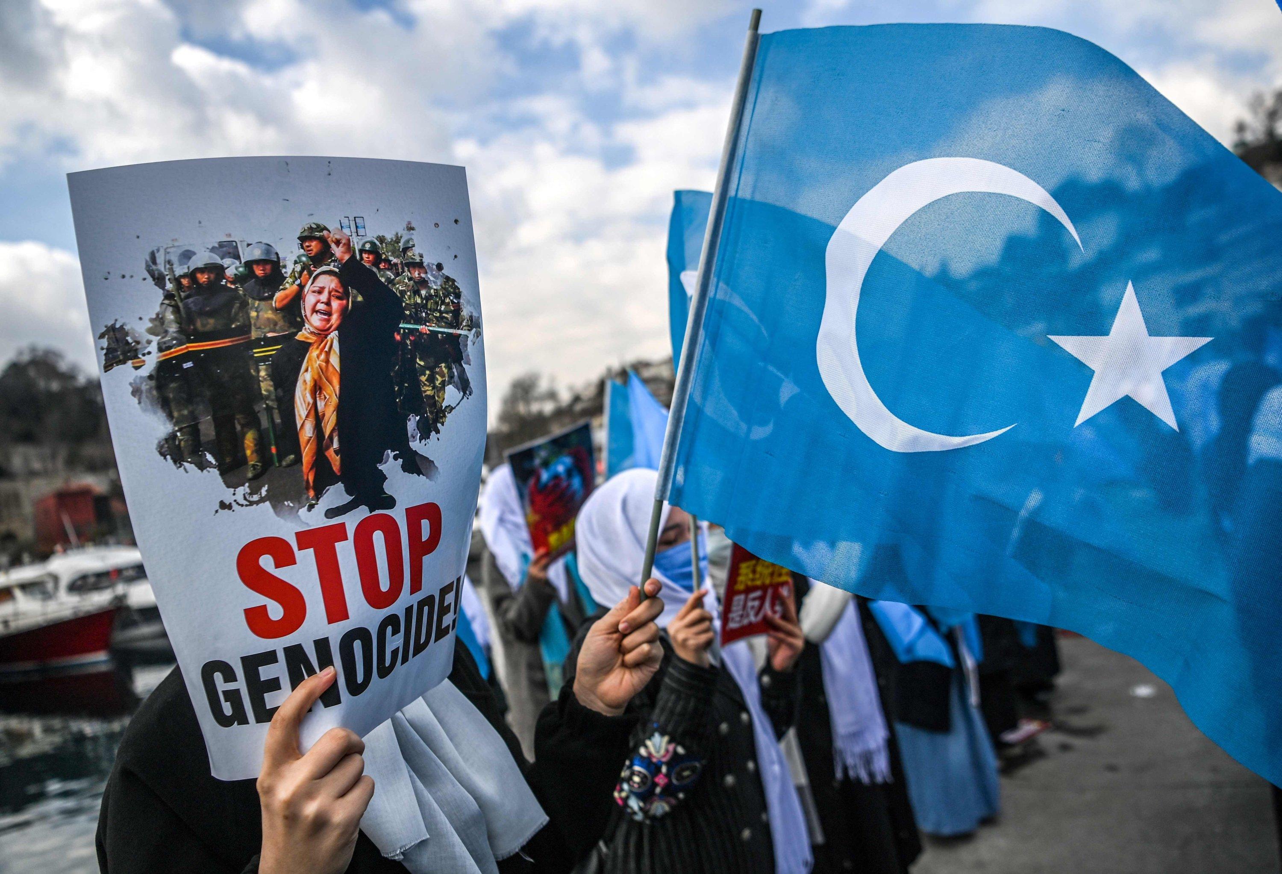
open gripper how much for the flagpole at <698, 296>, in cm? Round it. 1
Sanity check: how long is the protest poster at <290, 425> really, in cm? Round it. 46
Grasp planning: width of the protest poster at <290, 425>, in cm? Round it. 30
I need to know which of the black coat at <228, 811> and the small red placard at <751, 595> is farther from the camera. small red placard
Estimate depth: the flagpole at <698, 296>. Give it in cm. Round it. 117
